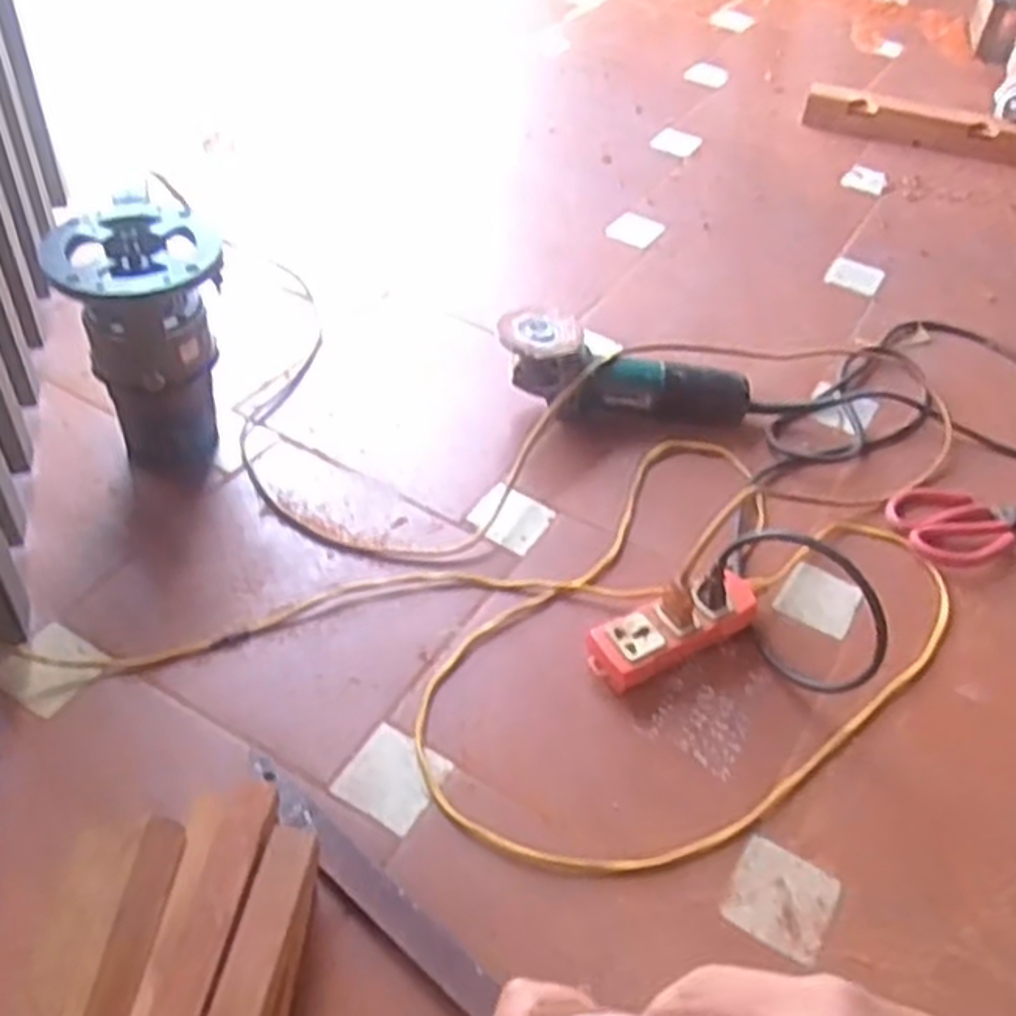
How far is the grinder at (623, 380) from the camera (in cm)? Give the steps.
Edges: (498, 336), (744, 416)
Physical size ≈ 29.0 cm
Apparent size = sqrt((744 - 498)^2 + (416 - 336)^2) = 259 px
Focal length ≈ 990 px
Depth = focal length * physical size / apparent size = 990 * 29.0 / 259 = 110.8 cm
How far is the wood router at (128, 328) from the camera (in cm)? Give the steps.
Edges: (89, 208), (208, 465)
Physical size ≈ 28.0 cm
Apparent size = sqrt((208 - 89)^2 + (465 - 208)^2) = 283 px
Depth = focal length * physical size / apparent size = 990 * 28.0 / 283 = 98.0 cm
